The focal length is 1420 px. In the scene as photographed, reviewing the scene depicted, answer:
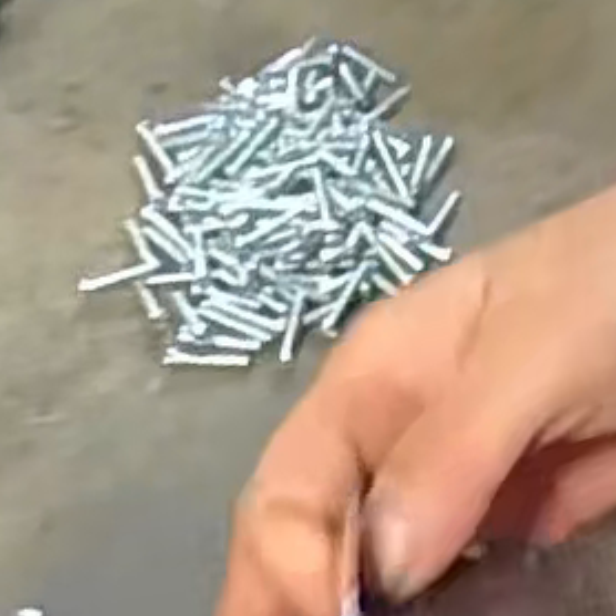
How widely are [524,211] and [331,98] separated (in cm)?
6.8

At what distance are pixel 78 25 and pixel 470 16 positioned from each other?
13.4 centimetres

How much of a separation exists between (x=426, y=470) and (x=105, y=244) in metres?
0.18

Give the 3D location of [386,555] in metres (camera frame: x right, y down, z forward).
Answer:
(0.014, 0.044, 0.256)

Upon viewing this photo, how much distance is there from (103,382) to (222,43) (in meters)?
0.15

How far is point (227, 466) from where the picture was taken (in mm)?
370

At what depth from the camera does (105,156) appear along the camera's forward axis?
0.44 meters

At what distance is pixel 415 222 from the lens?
1.324 feet

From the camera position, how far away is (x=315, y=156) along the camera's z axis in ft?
1.36

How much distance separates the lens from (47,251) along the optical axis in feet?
1.37

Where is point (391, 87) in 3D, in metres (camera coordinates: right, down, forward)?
(0.027, -0.070, 0.450)

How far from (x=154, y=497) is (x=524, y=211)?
0.14 meters

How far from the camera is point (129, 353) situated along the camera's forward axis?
390mm

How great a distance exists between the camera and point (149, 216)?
418 millimetres

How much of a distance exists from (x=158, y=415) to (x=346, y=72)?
0.14 metres

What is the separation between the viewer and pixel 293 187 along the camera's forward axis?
0.41m

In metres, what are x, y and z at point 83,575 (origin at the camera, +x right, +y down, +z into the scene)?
(-0.054, 0.065, 0.349)

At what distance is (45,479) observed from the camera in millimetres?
369
